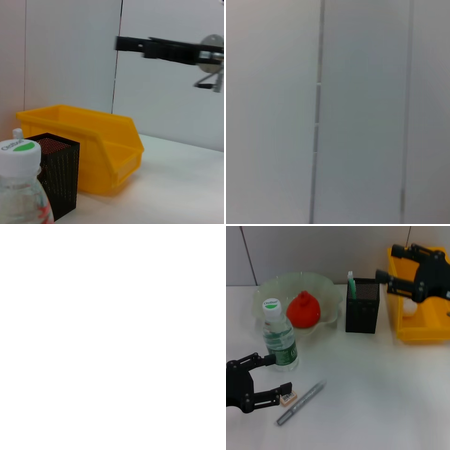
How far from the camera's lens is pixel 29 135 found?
1.752 feet

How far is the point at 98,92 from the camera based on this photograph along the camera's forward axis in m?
0.858

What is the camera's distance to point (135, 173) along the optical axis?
611mm

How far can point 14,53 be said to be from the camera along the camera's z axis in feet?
1.782

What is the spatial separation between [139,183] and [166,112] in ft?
1.179

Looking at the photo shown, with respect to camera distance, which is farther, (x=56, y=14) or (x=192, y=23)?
(x=192, y=23)

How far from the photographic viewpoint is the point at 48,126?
507 mm

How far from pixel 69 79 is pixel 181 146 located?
37.5 centimetres

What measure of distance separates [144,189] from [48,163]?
0.773ft

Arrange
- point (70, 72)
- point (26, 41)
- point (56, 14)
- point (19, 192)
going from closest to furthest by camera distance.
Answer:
point (19, 192) → point (26, 41) → point (56, 14) → point (70, 72)

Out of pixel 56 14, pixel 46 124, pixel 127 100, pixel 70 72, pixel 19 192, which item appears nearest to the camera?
pixel 19 192

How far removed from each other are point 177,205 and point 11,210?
14.52 inches

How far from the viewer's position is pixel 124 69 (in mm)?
919

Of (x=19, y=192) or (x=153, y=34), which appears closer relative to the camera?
(x=19, y=192)

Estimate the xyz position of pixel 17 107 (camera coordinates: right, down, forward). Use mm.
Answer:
(-193, -9, 573)

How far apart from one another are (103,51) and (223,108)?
377 mm

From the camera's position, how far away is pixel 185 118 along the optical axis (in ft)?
2.819

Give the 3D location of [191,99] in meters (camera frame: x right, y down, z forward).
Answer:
(0.232, -0.036, 0.844)

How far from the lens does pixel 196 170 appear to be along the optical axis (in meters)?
0.661

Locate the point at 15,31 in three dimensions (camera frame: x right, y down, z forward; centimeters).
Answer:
(-18.3, -15.3, 53.8)

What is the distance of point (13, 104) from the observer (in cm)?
56.3

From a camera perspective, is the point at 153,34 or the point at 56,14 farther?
the point at 153,34

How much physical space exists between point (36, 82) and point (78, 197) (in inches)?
10.50
